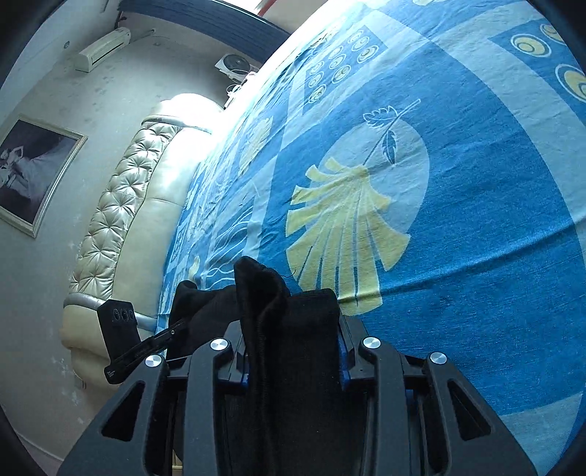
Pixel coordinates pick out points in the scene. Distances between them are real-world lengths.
Can you measure the spot at pixel [235, 327] to the spot at pixel [449, 327]?
=> about 9.3 cm
Taking depth into account, what's the distance between the spot at pixel [483, 267] and the spot at pixel [132, 293]?
=> about 117.8 cm
Between the spot at pixel [125, 132] and the spot at pixel [171, 205], what's the distance?
=> about 99.4 cm
Is the spot at pixel [483, 267] less than 2.7 cm out from the lens?
=> nope
distance camera the spot at pixel [235, 327]
=> about 9.6 cm
Can you tell me which is farther away, the spot at pixel [171, 205] or the spot at pixel [338, 270]?
=> the spot at pixel [171, 205]
